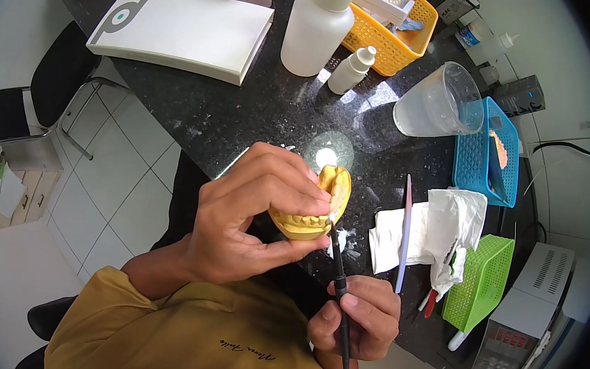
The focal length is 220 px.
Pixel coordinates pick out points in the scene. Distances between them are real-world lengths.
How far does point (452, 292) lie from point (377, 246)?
190mm

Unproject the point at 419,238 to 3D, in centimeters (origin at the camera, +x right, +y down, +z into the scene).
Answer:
(15.6, 6.7, 23.7)

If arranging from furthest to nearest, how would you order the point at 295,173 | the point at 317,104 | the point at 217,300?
the point at 217,300
the point at 317,104
the point at 295,173

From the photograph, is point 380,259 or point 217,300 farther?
point 217,300

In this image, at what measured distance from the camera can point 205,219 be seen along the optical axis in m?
0.125

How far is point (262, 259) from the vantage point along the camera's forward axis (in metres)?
0.153

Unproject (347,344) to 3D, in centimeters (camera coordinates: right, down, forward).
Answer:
(4.7, 13.2, 14.5)

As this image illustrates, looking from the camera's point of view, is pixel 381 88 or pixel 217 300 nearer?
pixel 381 88

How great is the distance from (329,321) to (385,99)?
231 mm

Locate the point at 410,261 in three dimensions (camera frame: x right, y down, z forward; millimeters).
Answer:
(145, 94, 235)

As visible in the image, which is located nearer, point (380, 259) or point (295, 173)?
point (295, 173)

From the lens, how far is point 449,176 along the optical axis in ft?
0.821

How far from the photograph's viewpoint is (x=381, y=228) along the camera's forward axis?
222 mm

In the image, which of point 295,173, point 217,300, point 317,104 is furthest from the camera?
point 217,300

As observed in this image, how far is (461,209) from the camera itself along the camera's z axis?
0.626 ft

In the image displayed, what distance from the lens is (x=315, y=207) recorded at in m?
0.136

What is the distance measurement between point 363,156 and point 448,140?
148 mm

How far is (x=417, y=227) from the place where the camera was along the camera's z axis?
0.782 ft

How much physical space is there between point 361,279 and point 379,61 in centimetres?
22.0

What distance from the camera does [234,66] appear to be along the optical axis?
6.63 inches

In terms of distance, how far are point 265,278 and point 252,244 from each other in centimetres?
28.8

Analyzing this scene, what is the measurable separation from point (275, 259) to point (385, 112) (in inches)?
7.68

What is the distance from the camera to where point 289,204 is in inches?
5.04
